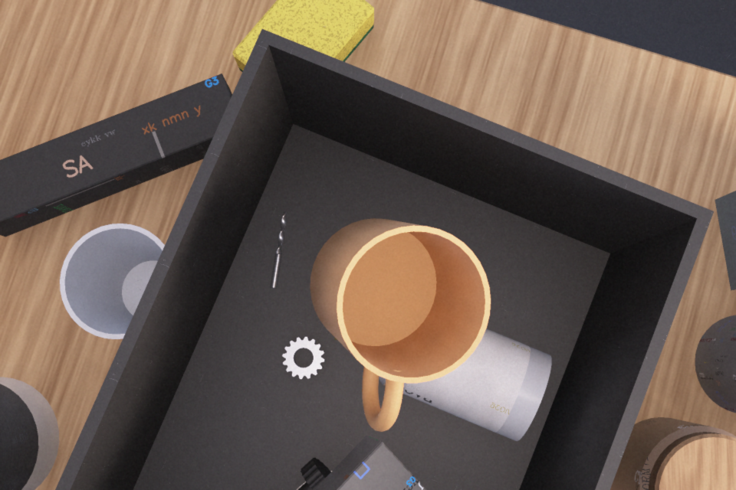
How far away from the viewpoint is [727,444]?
525 mm

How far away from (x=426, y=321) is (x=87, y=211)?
0.262 m

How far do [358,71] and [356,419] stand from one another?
0.847 feet

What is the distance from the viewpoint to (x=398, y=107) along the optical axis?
0.496 metres

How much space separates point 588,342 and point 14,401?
37.5 cm

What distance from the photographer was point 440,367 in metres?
0.476

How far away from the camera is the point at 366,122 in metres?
0.555

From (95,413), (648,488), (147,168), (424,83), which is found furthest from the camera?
(424,83)

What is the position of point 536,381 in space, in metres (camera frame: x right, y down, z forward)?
(0.107, 0.087, 0.565)

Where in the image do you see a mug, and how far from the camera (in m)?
[399,305], 0.560 m

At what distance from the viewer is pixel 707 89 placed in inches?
25.72

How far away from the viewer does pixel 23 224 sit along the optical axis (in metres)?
0.626

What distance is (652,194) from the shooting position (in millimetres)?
471

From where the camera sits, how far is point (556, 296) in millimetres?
632

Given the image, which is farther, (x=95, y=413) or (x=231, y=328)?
(x=231, y=328)

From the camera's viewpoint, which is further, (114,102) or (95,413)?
(114,102)

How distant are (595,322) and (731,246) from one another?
11.9 cm

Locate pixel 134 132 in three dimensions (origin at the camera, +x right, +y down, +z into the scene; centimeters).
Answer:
(-15.9, -7.7, 60.5)
